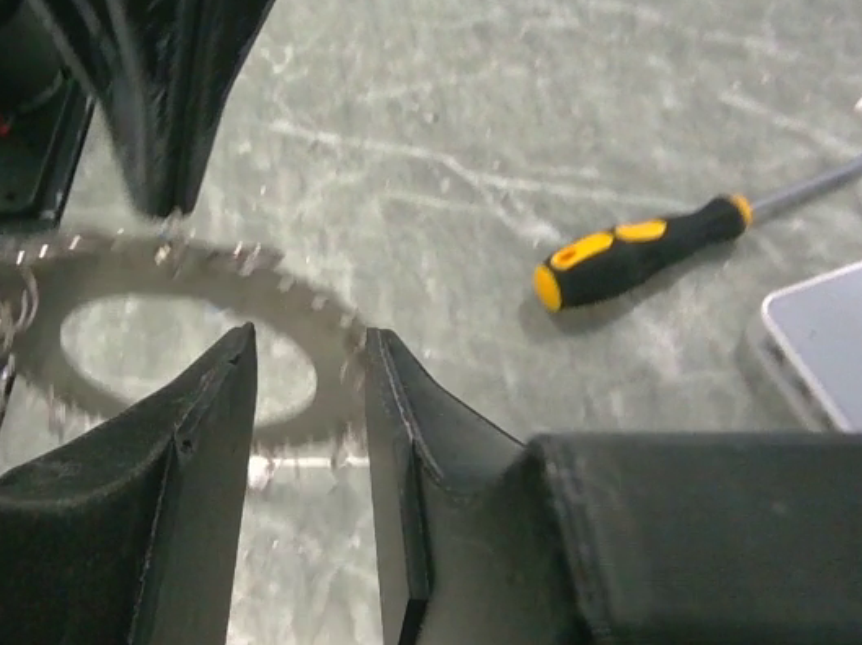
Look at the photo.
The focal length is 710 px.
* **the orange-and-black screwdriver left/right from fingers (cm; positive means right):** 12.3
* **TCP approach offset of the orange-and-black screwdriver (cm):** 11.3
